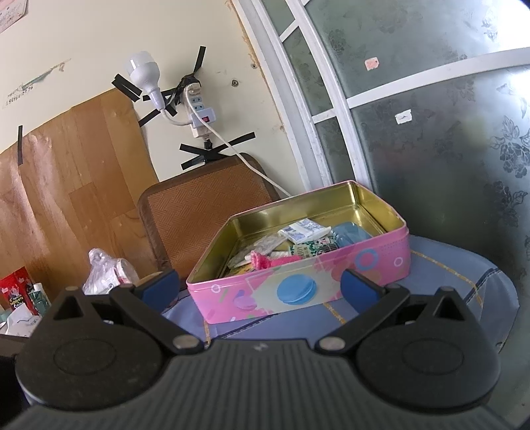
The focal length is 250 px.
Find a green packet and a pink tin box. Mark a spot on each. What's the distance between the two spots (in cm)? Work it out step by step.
Green packet: at (311, 248), depth ≈ 34.6 cm
Pink tin box: at (381, 257), depth ≈ 25.0 cm
Offset across the image ≈ 6.2 cm
Depth offset = 34.6 − 25.0 = 9.6 cm
Distance = √(offset across the image² + depth offset²) = √(6.2² + 9.6²) = 11.4 cm
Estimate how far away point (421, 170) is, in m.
0.362
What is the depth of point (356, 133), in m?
0.470
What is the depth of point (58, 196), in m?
0.507
